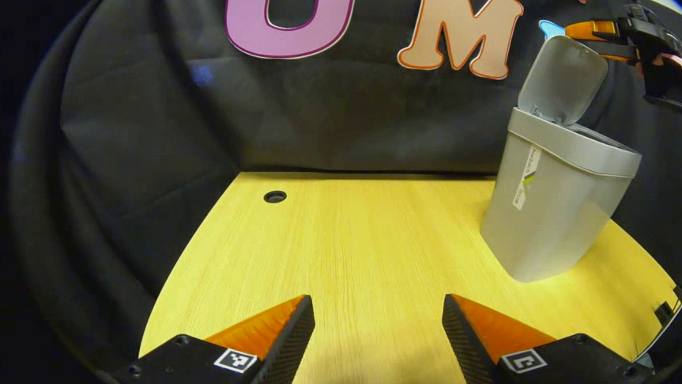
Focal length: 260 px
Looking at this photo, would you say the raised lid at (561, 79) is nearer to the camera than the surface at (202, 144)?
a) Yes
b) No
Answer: a
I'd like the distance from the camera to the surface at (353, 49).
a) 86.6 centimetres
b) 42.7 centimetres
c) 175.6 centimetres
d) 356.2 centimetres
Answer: b
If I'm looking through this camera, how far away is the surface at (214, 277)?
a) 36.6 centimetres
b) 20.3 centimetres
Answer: a
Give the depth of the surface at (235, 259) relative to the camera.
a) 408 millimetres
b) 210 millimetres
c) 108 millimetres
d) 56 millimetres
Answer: a
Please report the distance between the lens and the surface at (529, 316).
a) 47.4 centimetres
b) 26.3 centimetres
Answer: b
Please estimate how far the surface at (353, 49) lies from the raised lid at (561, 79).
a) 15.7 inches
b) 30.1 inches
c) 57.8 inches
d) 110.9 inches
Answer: a
